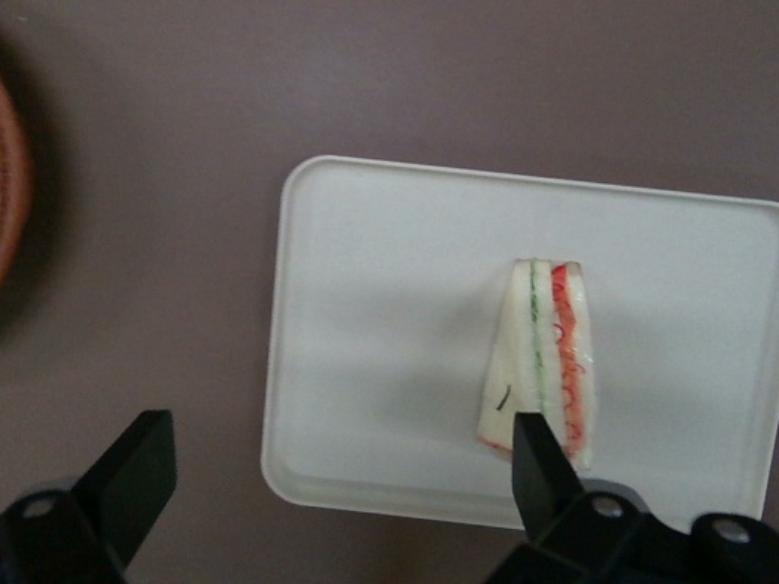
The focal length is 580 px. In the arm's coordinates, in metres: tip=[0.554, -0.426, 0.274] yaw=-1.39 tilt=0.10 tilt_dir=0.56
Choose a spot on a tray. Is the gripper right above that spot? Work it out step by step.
Tray: at (389, 316)
Where the gripper would land: (386, 279)
Gap right in the image ~ 0.002 m
Gap up in the image ~ -0.029 m
Image right, in the arm's axes = (cos(yaw), sin(yaw)) = (cos(-1.39), sin(-1.39)) = (0.180, -0.984)
Image up, in the arm's axes = (-sin(yaw), cos(yaw)) = (0.984, 0.180)
Move = gap right * image right + gap up * image up = 0.002 * (0.180, -0.984) + (-0.029) * (0.984, 0.180) = (-0.028, -0.007) m
Target = tip + move = (0.554, -0.426) + (-0.028, -0.007) = (0.526, -0.433) m
Length of the move = sqrt((-0.028)**2 + (-0.007)**2) = 0.029 m
Lined up (within 0.02 m)? 0.029 >= 0.02, so no
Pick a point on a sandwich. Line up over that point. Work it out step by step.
Sandwich: at (544, 353)
Where the gripper would land: (386, 279)
Gap right in the image ~ 0.105 m
Gap up in the image ~ -0.044 m
Image right, in the arm's axes = (cos(yaw), sin(yaw)) = (cos(-1.39), sin(-1.39)) = (0.180, -0.984)
Image up, in the arm's axes = (-sin(yaw), cos(yaw)) = (0.984, 0.180)
Move = gap right * image right + gap up * image up = 0.105 * (0.180, -0.984) + (-0.044) * (0.984, 0.180) = (-0.024, -0.111) m
Target = tip + move = (0.554, -0.426) + (-0.024, -0.111) = (0.530, -0.537) m
Length of the move = sqrt((-0.024)**2 + (-0.111)**2) = 0.114 m
Lined up already (within 0.02 m)? 0.114 >= 0.02, so no
